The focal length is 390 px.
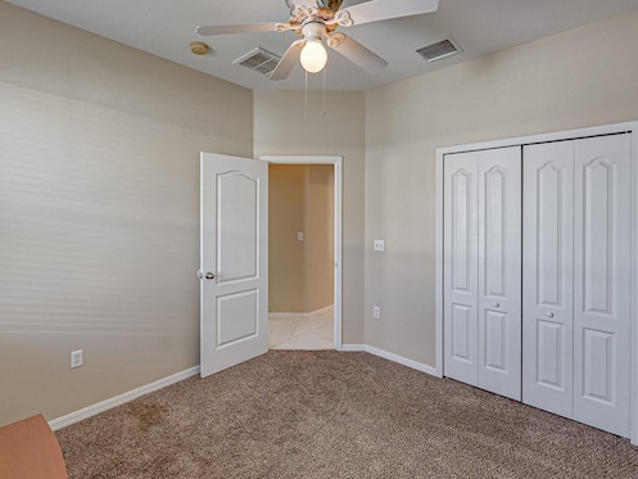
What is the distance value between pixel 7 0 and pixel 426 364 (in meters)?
4.06

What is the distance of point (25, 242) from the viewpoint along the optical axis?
2.26 meters

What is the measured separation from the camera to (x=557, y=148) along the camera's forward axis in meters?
2.76

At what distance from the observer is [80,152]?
2491mm

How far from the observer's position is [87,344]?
8.68 feet

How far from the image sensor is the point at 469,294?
10.8 feet

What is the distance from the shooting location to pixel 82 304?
102 inches

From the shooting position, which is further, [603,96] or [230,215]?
[230,215]

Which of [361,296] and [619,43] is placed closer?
[619,43]

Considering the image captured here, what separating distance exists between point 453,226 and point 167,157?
96.6 inches

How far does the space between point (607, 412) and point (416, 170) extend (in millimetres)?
2163

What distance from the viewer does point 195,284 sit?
11.1ft

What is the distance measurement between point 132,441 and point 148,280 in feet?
3.66

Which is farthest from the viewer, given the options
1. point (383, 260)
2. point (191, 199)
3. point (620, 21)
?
point (383, 260)

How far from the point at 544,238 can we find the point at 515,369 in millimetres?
1011

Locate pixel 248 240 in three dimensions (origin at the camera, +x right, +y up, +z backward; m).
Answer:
(-0.69, 0.00, -3.66)

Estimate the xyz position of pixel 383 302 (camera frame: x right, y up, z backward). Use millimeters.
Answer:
(617, -606, -3913)

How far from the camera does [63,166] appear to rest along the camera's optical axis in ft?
7.90

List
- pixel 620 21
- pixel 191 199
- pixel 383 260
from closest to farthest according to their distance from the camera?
1. pixel 620 21
2. pixel 191 199
3. pixel 383 260

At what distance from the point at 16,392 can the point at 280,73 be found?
8.23ft

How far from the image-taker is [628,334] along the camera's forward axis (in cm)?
257

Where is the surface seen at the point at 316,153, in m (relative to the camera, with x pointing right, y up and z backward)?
(-0.04, 0.88, -3.86)

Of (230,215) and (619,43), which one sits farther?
(230,215)
